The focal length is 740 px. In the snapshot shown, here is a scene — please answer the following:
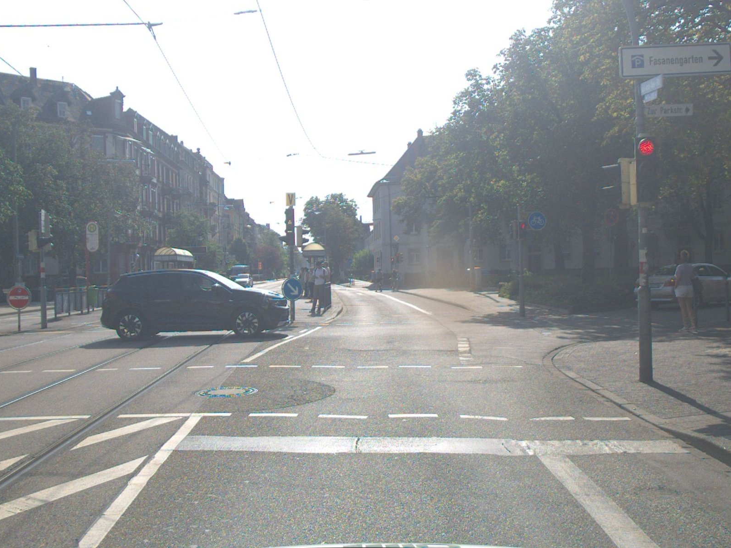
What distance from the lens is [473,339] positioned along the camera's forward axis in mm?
16062

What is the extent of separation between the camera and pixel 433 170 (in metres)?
67.6

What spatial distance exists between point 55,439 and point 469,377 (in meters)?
5.62

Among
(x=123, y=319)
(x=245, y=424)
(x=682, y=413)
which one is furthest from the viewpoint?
(x=123, y=319)

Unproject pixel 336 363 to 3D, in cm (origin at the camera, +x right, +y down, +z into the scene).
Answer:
(-48, 139, 1206)

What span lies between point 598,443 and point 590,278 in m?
25.2

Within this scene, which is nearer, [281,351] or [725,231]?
[281,351]

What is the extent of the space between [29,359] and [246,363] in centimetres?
462

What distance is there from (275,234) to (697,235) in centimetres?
4553

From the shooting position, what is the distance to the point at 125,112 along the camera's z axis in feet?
260

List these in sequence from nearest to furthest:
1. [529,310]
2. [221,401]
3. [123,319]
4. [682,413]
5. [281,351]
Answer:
[682,413]
[221,401]
[281,351]
[123,319]
[529,310]

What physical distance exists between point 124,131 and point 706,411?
7428 centimetres

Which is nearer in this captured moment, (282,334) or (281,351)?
(281,351)

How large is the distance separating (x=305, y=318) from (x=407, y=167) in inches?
2024

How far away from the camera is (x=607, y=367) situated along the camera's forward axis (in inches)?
439

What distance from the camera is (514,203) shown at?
3079 cm

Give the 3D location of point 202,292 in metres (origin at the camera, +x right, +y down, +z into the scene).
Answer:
(-3.79, 0.40, 17.11)

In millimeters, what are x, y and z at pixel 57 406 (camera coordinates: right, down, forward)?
(-3586, 1468, 8596)

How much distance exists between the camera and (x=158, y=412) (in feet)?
26.2

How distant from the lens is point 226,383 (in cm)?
990

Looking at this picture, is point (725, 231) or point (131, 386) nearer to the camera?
point (131, 386)

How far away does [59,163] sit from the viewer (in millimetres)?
49876

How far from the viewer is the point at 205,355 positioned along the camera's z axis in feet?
44.4
